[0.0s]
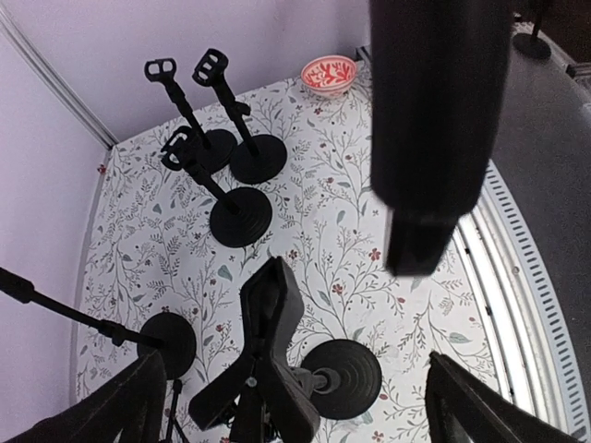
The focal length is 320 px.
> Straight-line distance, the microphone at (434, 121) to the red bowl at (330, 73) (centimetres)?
65.0
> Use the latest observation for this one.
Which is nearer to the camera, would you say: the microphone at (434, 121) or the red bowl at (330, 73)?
microphone
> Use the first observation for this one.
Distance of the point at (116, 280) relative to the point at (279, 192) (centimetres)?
36.1
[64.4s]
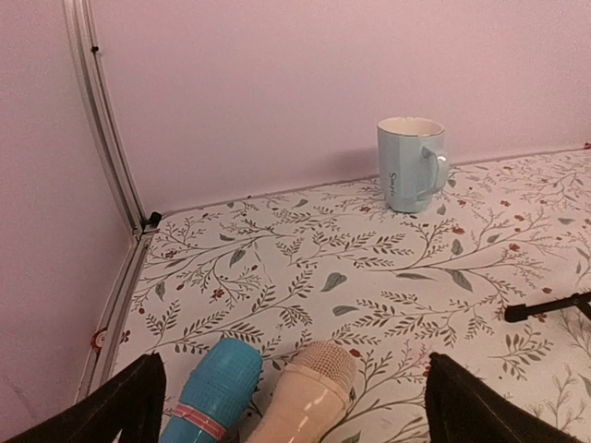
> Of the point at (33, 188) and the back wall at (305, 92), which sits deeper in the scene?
back wall at (305, 92)
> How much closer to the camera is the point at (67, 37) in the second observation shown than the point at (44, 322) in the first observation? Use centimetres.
15.1
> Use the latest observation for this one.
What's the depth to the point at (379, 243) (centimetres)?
35.2
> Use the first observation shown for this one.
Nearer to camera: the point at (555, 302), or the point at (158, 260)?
point at (555, 302)
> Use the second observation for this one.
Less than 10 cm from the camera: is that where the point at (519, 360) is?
No.
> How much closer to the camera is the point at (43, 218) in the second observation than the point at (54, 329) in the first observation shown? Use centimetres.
21.7
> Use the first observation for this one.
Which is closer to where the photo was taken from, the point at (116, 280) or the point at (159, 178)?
point at (116, 280)
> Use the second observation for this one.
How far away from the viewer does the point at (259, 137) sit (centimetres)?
47.6
